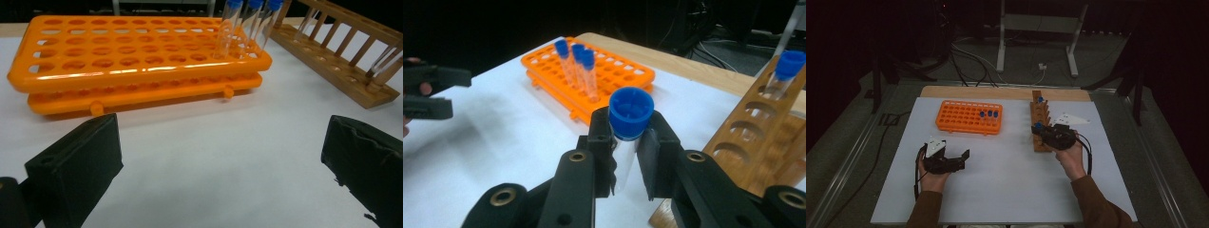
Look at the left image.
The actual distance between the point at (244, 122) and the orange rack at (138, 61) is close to 12.5cm.
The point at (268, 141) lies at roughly 20.9cm from the camera.
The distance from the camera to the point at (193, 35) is 24.7cm.
